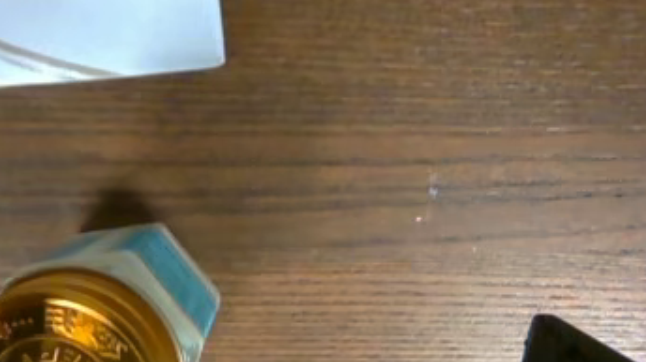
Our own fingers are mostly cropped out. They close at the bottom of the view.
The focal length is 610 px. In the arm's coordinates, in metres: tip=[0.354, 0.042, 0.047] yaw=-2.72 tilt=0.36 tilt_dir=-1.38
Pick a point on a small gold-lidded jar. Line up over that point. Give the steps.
Small gold-lidded jar: pixel (96, 321)
Where the gripper would land: (238, 245)
Gap right in the image ≈ -0.026 m
Gap up in the image ≈ 0.003 m
Image right, in the arm's axes = (cos(yaw), sin(yaw)) = (cos(-2.72), sin(-2.72)) = (-0.912, -0.409)
Image up, in the arm's axes = (-sin(yaw), cos(yaw)) = (0.409, -0.912)
Move = gap right * image right + gap up * image up = -0.026 * (-0.912, -0.409) + 0.003 * (0.409, -0.912) = (0.025, 0.008) m
Target = tip + move = (0.354, 0.042) + (0.025, 0.008) = (0.379, 0.050) m
Distance to move = sqrt(0.025^2 + 0.008^2) = 0.026 m
Already lined up (within 0.02 m)? 0.026 >= 0.02, so no
